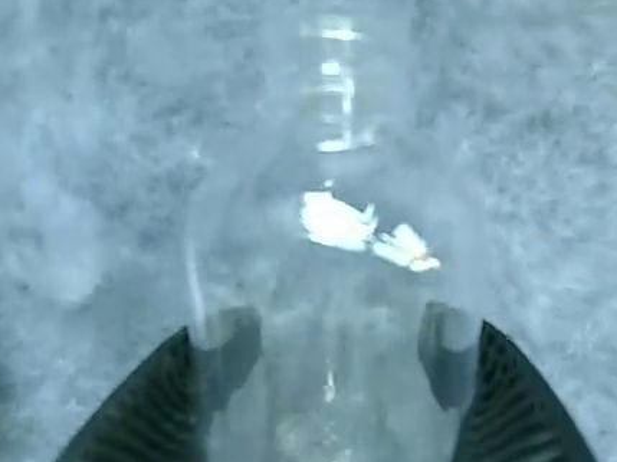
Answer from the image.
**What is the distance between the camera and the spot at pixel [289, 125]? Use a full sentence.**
The camera sees the spot at pixel [289, 125] at a depth of 4.7 in.

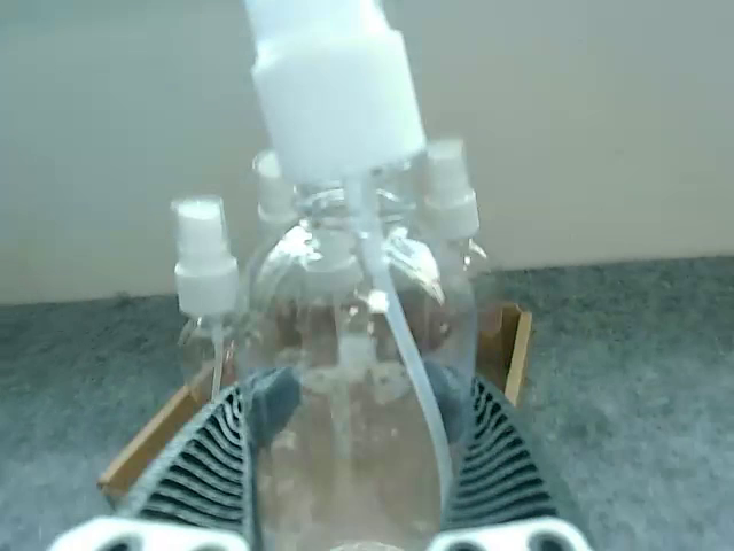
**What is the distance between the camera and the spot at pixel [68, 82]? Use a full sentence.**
The camera sees the spot at pixel [68, 82] at a depth of 13.4 in.

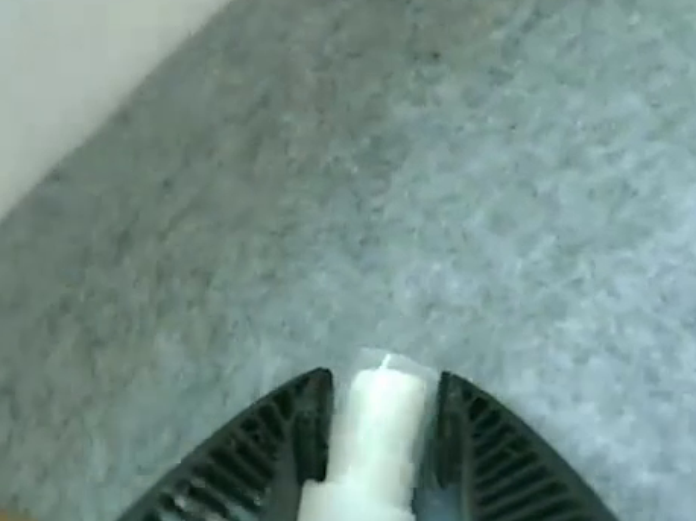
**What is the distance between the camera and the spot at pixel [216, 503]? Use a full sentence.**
The camera sees the spot at pixel [216, 503] at a depth of 3.8 in.

